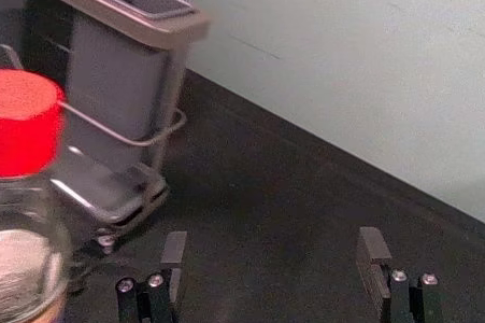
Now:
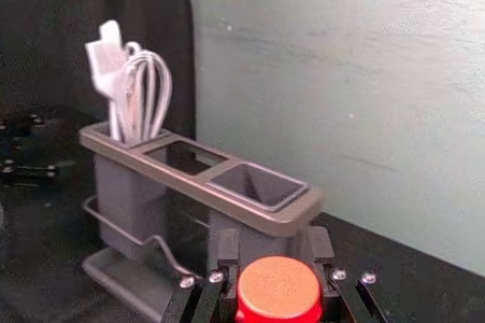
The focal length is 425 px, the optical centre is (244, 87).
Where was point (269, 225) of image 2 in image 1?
[146, 33]
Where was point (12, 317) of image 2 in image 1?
out of view
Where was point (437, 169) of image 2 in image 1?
[315, 61]
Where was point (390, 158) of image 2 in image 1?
[275, 45]
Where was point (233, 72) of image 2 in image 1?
out of view
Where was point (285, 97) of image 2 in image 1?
out of view
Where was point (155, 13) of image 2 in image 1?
out of view
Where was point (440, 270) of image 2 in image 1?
[304, 138]
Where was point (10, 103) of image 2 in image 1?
out of view
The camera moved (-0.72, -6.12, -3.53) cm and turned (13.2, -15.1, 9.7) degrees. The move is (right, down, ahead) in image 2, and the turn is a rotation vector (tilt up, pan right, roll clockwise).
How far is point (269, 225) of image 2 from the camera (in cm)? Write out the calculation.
In image 1: (146, 33)
Lens distortion: small
Without the rotation = (146, 33) rotated by (-13.2, 15.1, -9.7) degrees = (260, 139)
Shift in y = 139 − 225 = -86 px
Pixels from centre = 139 − 87 = 52 px
Depth = (focal length × move down − pixels from centre × move ahead) ÷ shift = (425 × (-6.12) − 52 × (-3.53)) ÷ (-86) = (-2601 − (-183.56)) ÷ (-86) = -2417.44 ÷ (-86) = 28.1 cm
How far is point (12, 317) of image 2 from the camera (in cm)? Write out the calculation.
In image 1: out of view, so can't triangulate
Depth ≈ 38.8 cm
